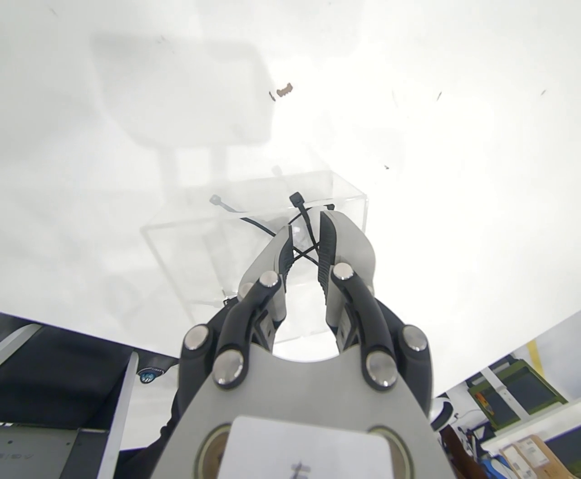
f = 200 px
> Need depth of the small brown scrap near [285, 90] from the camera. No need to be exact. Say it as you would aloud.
Ten centimetres.
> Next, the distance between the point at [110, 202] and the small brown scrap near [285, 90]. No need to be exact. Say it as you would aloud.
Eleven centimetres.
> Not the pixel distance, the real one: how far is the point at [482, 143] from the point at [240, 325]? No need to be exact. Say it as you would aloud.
Eighteen centimetres.
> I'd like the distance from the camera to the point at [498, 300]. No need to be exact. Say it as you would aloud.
Twenty-five centimetres.
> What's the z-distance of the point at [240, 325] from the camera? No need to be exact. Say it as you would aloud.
Seven centimetres.
